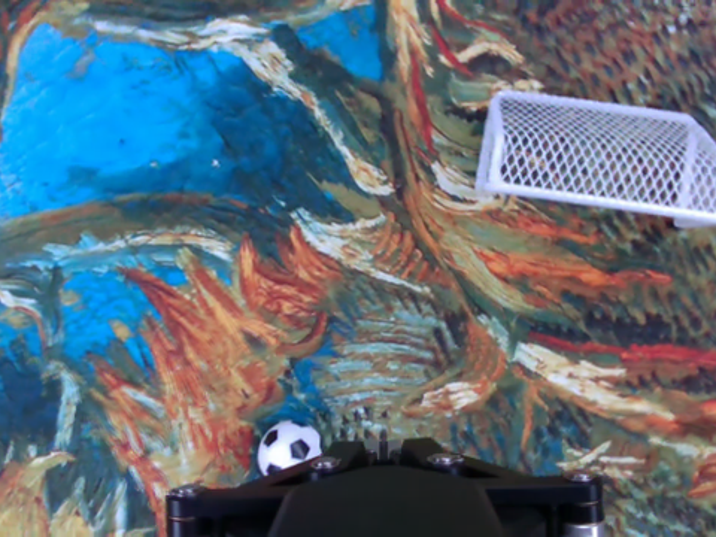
The spot at pixel [606, 109] has a depth from the camera of 36.5 centimetres.
The spot at pixel [388, 137] has a depth from the camera of 38.0 centimetres.
The spot at pixel [330, 393] has a depth from the camera of 39.0 centimetres.
The spot at pixel [369, 58] has a depth from the camera of 37.9 centimetres.
The spot at pixel [272, 455] has a depth from the camera of 36.1 centimetres.
The spot at pixel [466, 117] has a depth from the camera of 37.4 centimetres.
The spot at pixel [531, 97] appears at a camera distance of 36.8 centimetres.
